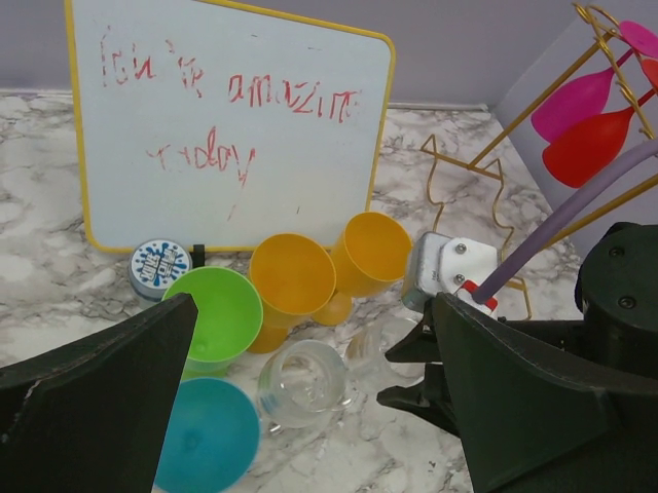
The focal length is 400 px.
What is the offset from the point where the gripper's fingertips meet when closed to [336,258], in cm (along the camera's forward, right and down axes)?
(28.5, 1.1, -1.1)

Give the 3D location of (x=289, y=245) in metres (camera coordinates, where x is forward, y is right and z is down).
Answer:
(0.408, -0.043, -0.006)

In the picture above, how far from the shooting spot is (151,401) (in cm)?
11.3

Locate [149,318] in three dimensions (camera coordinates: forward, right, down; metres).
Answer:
(0.115, -0.052, 0.019)

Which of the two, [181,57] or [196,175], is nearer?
[181,57]

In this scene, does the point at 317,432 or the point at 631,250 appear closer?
the point at 631,250

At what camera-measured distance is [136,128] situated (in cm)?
42.7

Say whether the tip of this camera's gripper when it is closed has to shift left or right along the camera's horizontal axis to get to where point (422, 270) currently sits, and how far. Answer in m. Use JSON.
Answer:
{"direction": "right", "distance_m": 0.054}

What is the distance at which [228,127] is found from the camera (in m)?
0.461

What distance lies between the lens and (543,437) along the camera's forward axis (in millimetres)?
74

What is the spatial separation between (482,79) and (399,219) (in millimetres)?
444

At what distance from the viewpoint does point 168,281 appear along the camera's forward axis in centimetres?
42.7

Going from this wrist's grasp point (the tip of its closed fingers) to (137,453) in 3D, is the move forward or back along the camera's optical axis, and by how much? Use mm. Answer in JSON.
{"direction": "back", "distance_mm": 44}

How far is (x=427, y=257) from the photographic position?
0.215 meters

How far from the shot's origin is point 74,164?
0.523 metres

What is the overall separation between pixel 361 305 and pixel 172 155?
1.045ft

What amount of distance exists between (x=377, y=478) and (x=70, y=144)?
0.584 metres

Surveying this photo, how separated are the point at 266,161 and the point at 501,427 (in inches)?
17.45

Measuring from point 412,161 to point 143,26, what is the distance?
1.678ft

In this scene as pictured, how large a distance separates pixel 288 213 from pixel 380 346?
0.239 m

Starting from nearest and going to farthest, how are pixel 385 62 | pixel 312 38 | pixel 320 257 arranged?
1. pixel 320 257
2. pixel 312 38
3. pixel 385 62

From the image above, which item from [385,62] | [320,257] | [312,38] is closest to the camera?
[320,257]

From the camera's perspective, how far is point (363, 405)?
0.515 m

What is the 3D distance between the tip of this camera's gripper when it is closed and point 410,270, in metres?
0.092

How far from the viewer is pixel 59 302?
0.443 m

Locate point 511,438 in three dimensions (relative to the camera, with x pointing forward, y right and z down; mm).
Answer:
(87, 39, 41)

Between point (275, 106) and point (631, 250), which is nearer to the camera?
point (631, 250)
